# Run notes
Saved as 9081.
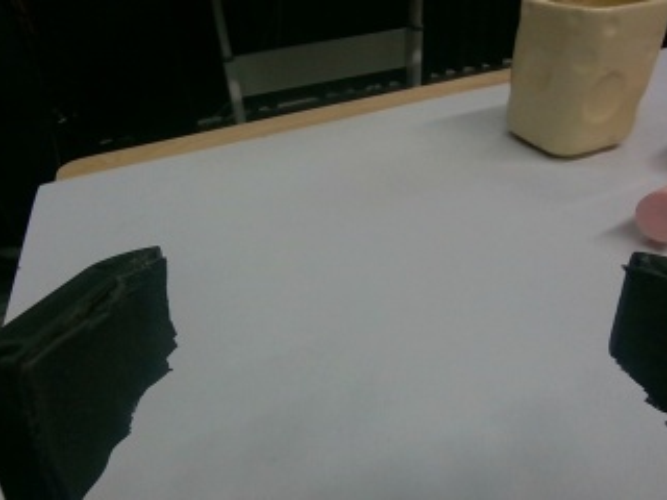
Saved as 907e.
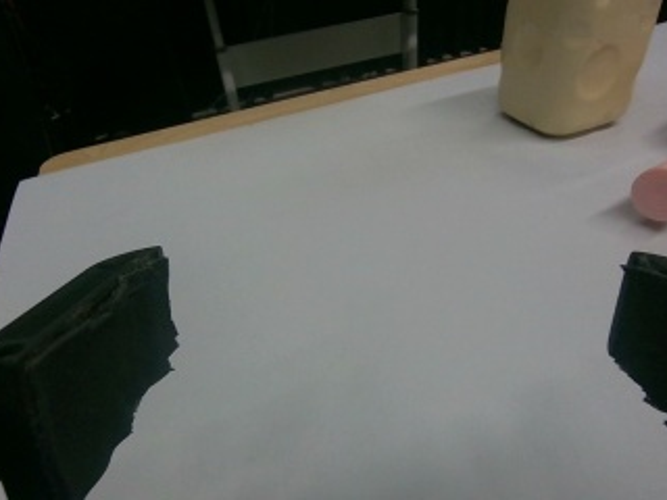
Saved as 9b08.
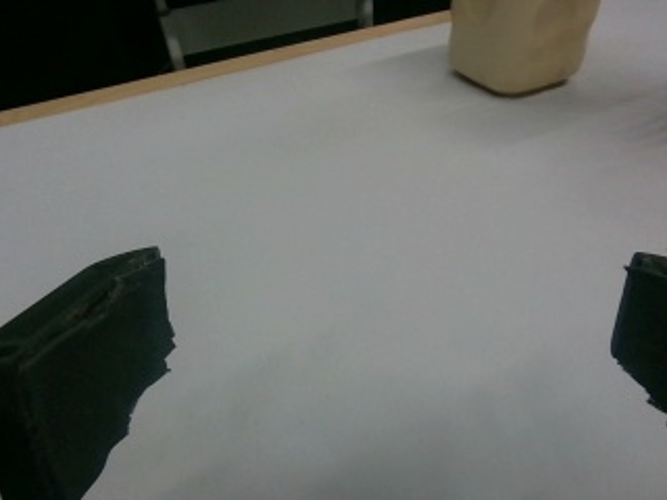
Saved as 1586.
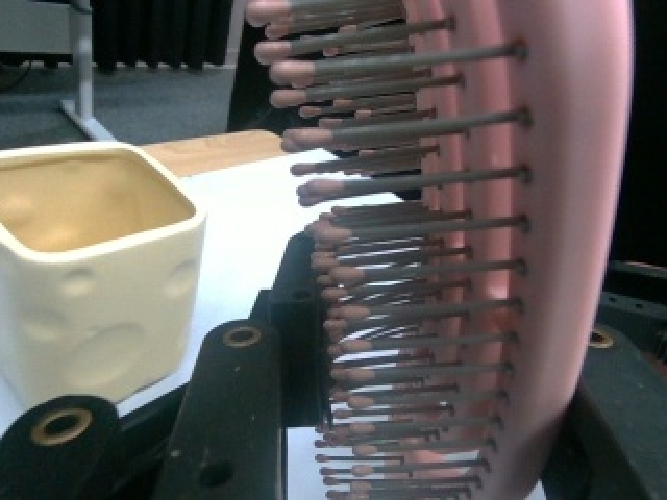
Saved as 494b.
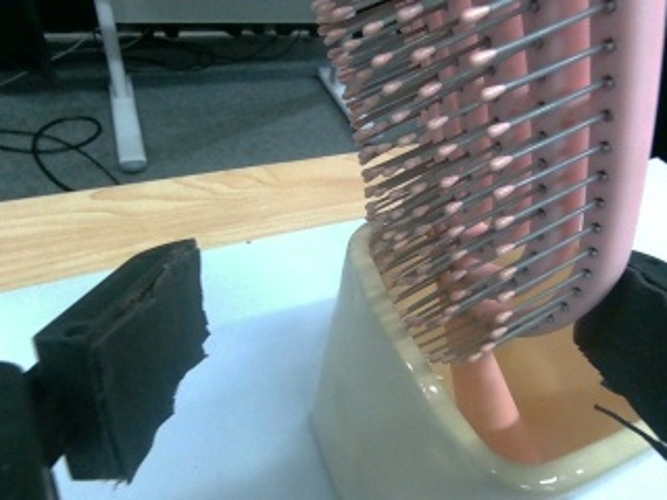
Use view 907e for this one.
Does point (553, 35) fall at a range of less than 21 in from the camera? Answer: Yes
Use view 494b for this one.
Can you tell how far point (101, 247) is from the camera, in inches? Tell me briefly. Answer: Its depth is about 10.9 in.
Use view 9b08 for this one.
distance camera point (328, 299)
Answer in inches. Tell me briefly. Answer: Approximately 7.7 in.
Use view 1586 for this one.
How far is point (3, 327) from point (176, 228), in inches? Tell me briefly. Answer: 3.4 in
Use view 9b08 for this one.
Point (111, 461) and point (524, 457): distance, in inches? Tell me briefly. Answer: I'd say 5.2 in.
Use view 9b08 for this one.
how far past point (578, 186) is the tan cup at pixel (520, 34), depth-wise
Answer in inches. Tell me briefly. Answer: I'd say 2.0 in.
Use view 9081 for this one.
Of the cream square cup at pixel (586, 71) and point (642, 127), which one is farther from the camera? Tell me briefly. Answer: point (642, 127)
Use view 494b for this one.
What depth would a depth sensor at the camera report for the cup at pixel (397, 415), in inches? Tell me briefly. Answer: Approximately 4.3 in.
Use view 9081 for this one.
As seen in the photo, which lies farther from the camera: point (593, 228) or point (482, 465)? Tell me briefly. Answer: Point (593, 228) is the more distant one.
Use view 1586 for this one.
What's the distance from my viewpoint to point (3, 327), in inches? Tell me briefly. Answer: About 7.8 in.
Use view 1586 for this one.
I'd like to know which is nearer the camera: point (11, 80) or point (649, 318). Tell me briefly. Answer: I'd say point (649, 318).
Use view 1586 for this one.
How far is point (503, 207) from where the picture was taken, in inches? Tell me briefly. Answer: Roughly 2.3 in from the viewpoint.
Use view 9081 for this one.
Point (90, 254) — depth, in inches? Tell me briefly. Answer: Approximately 11.8 in.
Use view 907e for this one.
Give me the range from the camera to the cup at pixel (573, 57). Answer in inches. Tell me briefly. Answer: Looks like 11.9 in.
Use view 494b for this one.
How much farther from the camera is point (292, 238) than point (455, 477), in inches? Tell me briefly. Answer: 7.3 in.
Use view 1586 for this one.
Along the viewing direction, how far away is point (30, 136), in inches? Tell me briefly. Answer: I'd say 57.4 in.
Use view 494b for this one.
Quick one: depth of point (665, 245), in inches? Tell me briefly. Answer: 12.9 in from the camera.
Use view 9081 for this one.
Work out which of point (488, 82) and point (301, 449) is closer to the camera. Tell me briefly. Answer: Point (301, 449) is closer to the camera.
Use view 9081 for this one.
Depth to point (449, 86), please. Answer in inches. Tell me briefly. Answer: Close to 22.6 in.
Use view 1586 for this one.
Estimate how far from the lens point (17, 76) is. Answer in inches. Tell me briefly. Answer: The camera is 68.4 in from point (17, 76).
